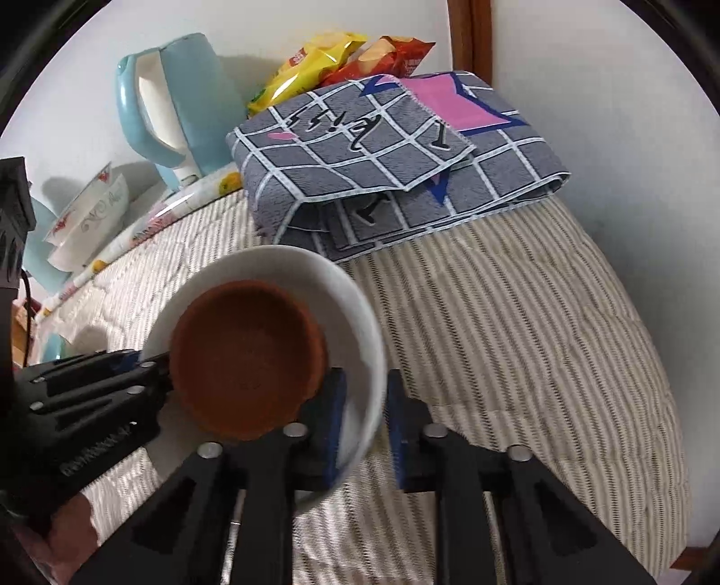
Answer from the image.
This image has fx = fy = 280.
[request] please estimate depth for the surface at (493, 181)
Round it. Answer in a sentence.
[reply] Measured from the camera, the surface at (493, 181) is 18 centimeters away.
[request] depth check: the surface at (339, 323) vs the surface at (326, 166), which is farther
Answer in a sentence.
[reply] Comparing how far the surface at (339, 323) and the surface at (326, 166) are from the camera, the farther is the surface at (326, 166).
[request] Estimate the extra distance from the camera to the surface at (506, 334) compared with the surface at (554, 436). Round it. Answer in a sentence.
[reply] Behind the surface at (554, 436), at a greater camera distance, sits the surface at (506, 334), by 3 centimeters.
